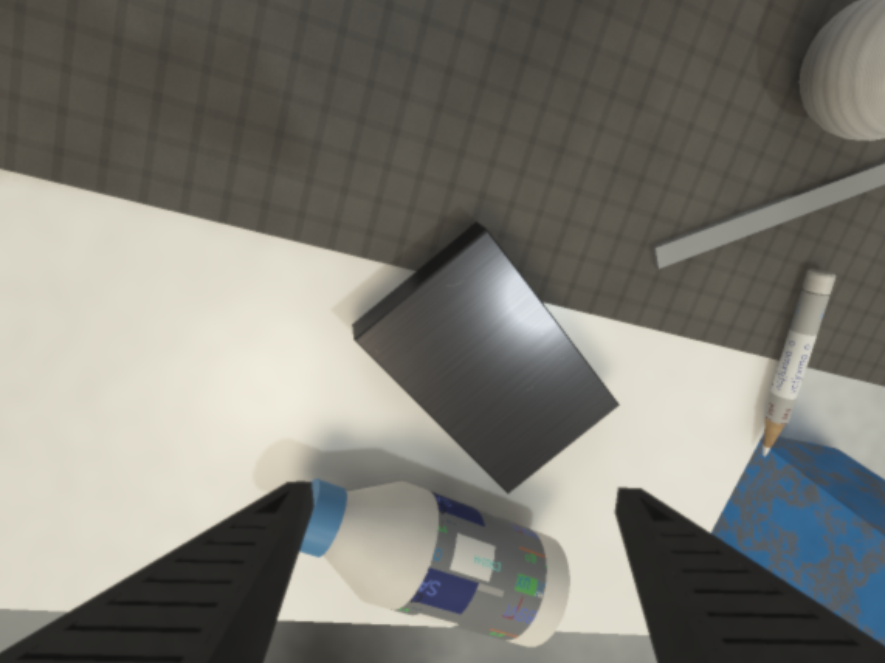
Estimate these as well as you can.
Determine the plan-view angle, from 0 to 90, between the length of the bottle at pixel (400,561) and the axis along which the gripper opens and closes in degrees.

32 deg

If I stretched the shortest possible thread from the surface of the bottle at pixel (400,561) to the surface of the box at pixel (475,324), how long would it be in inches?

0.6in

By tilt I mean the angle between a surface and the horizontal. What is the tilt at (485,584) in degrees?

26 deg

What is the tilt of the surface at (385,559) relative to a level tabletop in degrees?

33 deg

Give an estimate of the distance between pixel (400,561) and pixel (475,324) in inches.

4.1in

